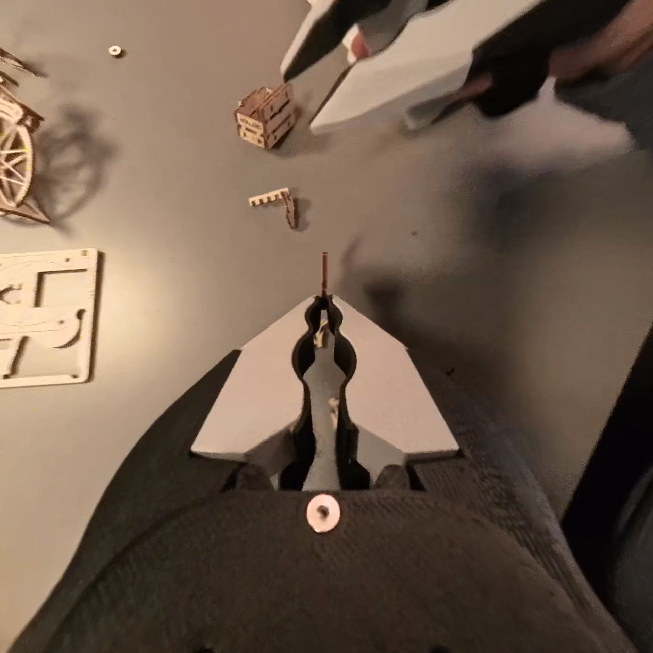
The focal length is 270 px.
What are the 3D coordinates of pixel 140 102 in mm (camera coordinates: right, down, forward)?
(-144, -173, 212)

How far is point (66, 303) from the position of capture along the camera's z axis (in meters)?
0.185

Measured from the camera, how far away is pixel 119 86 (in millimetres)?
215

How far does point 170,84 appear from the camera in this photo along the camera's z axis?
21.4cm

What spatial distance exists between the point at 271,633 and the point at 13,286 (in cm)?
26.0

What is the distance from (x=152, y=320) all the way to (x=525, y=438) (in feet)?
0.808

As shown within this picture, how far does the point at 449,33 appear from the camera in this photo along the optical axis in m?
0.098

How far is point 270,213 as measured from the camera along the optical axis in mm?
194

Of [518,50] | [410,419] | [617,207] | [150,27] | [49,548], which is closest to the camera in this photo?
[410,419]

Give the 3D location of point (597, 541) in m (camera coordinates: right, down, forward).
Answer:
(0.212, 0.168, 0.215)

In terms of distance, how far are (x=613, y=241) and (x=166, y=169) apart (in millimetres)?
317

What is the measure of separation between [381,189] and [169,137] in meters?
0.164

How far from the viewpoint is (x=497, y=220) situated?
0.190 m

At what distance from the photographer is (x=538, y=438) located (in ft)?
0.538

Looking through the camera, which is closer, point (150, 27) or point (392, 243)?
point (392, 243)

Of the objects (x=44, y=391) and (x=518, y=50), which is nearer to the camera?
(x=518, y=50)

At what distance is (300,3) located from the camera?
0.743 feet
